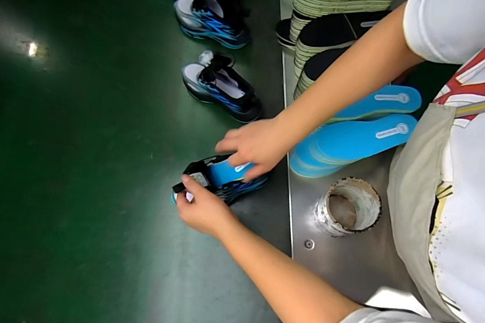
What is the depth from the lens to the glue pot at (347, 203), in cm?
44.2
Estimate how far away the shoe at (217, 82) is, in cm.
54.1
